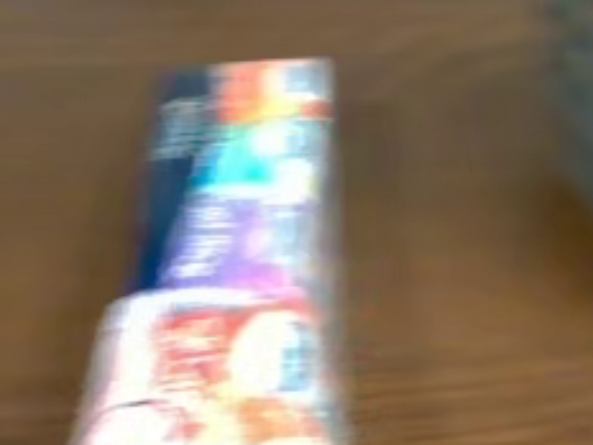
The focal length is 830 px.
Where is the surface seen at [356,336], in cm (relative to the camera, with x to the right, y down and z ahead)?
(2.4, 4.4, 32.0)

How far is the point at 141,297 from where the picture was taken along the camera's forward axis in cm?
26.3

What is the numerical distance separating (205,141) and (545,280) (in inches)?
5.81

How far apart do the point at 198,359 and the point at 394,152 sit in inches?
7.93

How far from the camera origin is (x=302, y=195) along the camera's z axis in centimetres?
30.0

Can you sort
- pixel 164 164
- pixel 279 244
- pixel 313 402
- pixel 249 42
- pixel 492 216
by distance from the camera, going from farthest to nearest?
pixel 249 42
pixel 492 216
pixel 164 164
pixel 279 244
pixel 313 402

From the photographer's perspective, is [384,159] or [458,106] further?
[458,106]

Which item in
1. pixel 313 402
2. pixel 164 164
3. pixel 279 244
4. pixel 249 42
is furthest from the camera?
pixel 249 42

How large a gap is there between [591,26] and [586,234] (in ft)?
0.301

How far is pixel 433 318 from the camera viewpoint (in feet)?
1.060

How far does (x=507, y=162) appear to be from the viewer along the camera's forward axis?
1.298 feet

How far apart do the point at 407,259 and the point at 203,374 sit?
139 mm

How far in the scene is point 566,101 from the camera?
1.166 ft

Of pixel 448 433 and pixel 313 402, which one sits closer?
pixel 313 402

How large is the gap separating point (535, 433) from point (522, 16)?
311 millimetres

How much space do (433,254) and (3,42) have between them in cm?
31.8

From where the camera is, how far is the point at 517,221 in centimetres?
36.2

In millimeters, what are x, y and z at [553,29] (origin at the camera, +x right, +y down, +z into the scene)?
(109, -81, 341)

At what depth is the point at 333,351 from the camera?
1.027ft

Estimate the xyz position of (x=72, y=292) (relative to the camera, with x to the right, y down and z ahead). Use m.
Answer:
(-0.090, 0.029, 0.351)

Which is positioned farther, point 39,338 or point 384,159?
point 384,159

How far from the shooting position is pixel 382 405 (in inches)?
11.54

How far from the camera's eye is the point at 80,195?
40.1cm
